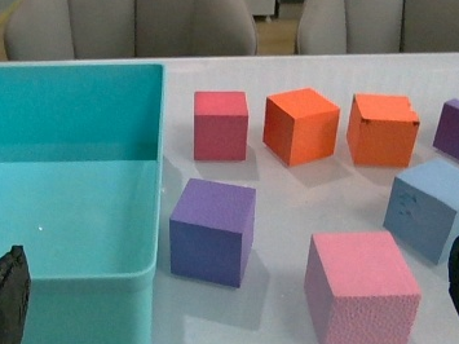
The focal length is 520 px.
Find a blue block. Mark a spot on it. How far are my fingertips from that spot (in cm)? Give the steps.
Where the fingertips would meet: pixel (223, 243), depth ≈ 10.2 cm
Blue block: pixel (437, 208), depth ≈ 41.9 cm
Ahead = object depth − fingertip depth = 41.9 − 10.2 = 31.7 cm
Right of the fingertips ≈ 20.3 cm
Down from the fingertips ≈ 3.9 cm
Total distance = √(ahead² + right² + down²) = √(31.7² + 20.3² + 3.9²) = 37.8 cm
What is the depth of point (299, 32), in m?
1.000
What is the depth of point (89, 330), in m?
0.323
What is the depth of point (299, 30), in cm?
100.2
